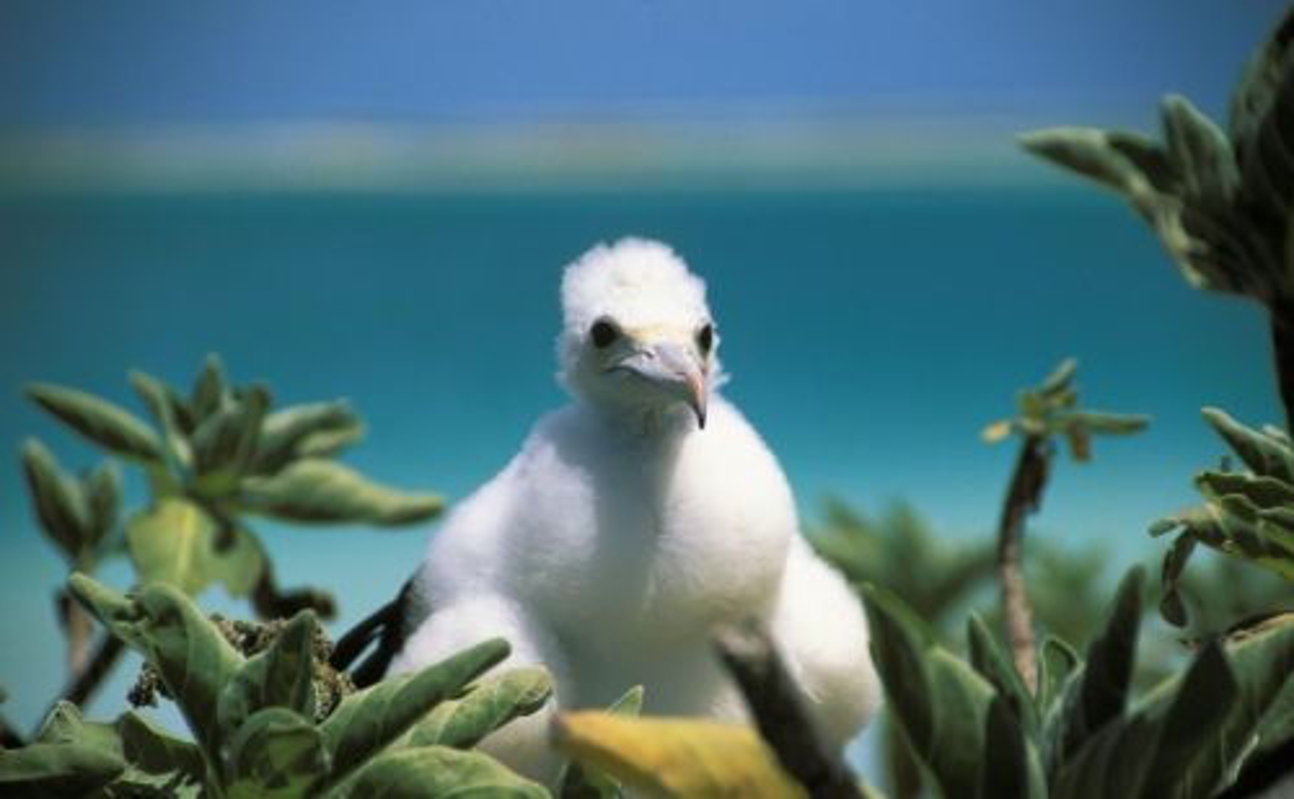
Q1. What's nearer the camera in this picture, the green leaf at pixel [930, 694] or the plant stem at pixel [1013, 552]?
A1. the green leaf

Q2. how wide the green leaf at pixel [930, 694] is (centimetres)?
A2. about 4.1 centimetres

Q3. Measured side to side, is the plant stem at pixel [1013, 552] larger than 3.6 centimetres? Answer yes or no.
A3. no

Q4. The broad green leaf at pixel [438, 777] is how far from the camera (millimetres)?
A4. about 1310 millimetres

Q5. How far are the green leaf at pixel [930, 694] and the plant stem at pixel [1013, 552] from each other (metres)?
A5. about 0.638 metres

